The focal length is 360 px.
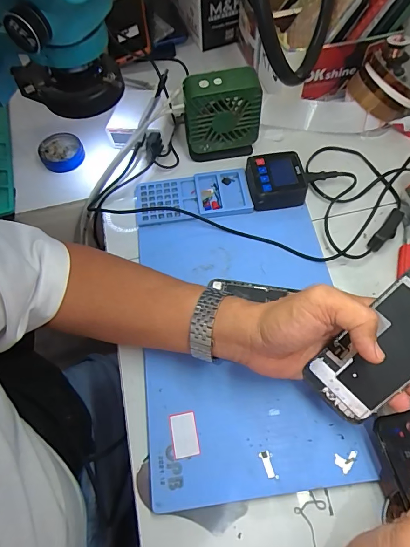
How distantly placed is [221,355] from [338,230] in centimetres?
24.5

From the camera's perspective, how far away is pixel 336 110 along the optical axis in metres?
0.51

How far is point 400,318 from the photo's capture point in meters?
0.28

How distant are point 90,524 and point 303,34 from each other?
715 mm

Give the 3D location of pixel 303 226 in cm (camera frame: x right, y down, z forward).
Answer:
(12.3, -5.9, 44.3)

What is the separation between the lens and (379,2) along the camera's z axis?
0.45 meters

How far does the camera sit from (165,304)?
32.4 cm

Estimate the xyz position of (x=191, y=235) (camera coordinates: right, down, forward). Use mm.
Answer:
(-17, -48, 446)

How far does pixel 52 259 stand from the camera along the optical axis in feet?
1.15

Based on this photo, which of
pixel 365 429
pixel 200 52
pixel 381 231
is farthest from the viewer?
pixel 200 52

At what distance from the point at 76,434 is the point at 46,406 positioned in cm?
5.1

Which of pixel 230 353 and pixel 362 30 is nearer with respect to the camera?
pixel 230 353

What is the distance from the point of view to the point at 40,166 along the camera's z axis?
0.62 metres

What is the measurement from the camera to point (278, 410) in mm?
347

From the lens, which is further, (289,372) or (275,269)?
(275,269)

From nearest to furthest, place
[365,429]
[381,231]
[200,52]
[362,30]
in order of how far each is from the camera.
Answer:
[365,429] → [381,231] → [362,30] → [200,52]

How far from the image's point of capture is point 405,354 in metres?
0.28

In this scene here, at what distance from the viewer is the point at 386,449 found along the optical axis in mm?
290

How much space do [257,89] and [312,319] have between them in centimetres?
30.0

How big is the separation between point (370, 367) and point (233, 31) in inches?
24.16

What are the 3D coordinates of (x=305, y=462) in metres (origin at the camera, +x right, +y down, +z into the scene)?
(0.093, 0.173, 0.326)

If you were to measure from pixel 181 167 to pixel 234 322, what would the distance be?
29.8 centimetres

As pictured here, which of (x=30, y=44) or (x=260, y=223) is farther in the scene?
(x=260, y=223)
